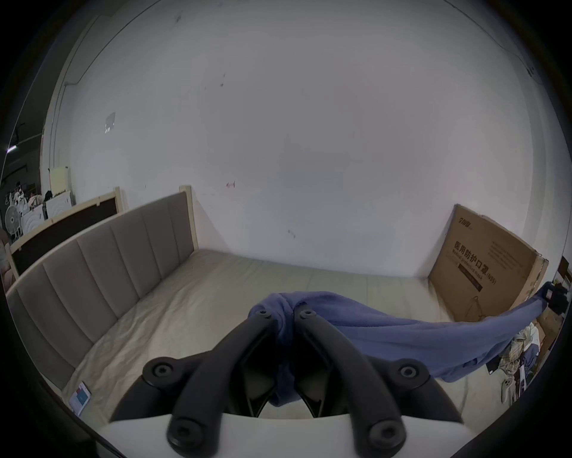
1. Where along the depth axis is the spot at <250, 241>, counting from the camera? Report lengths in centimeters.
92.0cm
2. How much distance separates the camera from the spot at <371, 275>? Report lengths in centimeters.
83.6cm
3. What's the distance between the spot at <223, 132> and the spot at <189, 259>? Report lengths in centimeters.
70.6cm
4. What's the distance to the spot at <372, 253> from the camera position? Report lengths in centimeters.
82.4cm
